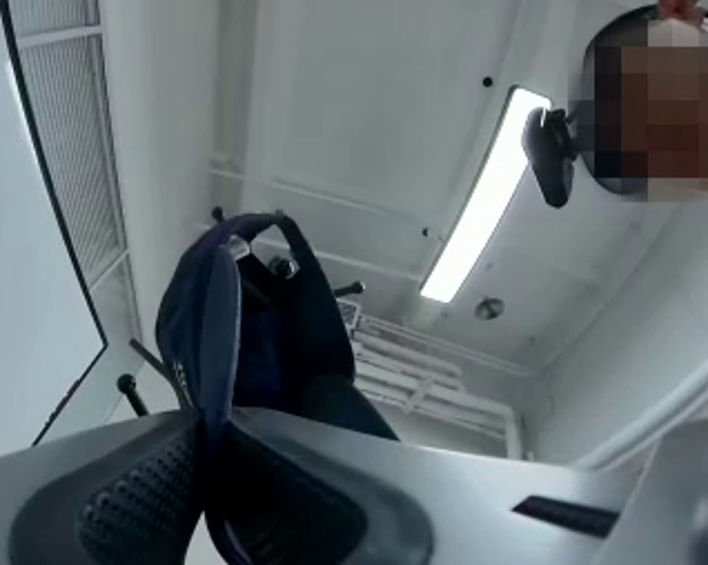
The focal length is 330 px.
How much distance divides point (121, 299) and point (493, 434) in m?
2.977

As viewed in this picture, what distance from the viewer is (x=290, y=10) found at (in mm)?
1667

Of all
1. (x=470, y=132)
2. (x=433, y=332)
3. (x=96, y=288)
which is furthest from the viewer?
(x=433, y=332)

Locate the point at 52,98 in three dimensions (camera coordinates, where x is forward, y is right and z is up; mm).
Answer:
(719, -978, 642)

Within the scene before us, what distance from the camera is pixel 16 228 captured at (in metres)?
0.436

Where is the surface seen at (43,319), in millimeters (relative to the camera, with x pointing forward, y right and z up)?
(572, -720, -115)

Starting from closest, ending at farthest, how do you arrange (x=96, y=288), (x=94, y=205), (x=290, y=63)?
(x=94, y=205) → (x=96, y=288) → (x=290, y=63)

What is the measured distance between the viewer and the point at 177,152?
1748 millimetres

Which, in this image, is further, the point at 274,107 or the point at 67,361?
the point at 274,107

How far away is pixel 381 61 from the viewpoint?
189.6 cm

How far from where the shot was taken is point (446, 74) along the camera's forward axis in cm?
195.3

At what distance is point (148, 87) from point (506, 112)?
1692 mm

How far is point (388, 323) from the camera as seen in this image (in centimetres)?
288.0

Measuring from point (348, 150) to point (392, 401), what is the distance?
6.183 ft

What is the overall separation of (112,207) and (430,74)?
2010mm

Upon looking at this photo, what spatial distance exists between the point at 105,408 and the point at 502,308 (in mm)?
2631

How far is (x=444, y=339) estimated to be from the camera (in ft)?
10.382

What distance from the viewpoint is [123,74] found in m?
1.032

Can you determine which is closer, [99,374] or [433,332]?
[99,374]

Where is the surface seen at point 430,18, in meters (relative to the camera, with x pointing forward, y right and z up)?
(1.742, 0.571, 1.488)

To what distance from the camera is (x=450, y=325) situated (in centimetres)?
305.5

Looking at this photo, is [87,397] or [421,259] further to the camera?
[421,259]

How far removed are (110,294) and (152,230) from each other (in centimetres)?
47.3
